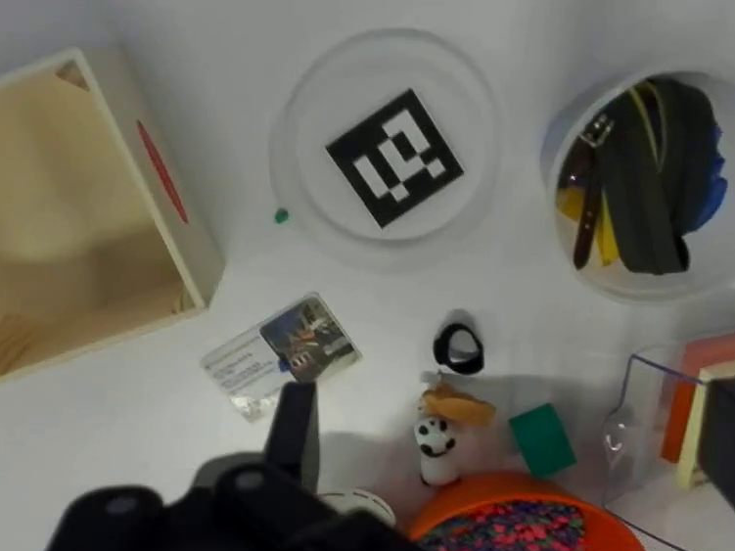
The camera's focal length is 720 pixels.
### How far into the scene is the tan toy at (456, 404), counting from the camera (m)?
0.440

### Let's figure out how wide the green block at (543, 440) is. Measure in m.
0.031

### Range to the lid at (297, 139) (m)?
0.383

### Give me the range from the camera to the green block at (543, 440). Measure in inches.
17.2

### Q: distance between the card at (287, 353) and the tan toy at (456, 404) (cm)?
10.8

